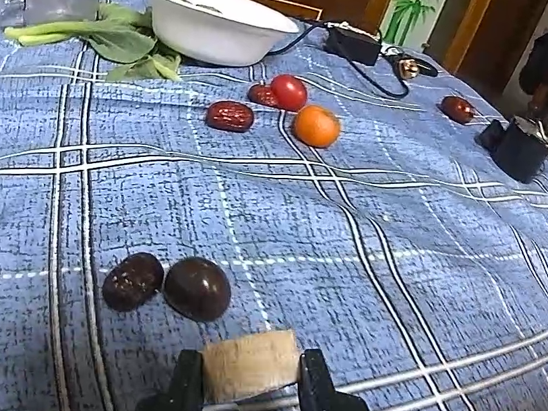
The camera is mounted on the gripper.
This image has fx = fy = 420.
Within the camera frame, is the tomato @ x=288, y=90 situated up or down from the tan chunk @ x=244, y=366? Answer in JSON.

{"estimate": "up"}

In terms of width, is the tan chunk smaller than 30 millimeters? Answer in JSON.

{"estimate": true}

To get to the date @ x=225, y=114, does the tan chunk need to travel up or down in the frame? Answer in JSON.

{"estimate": "up"}

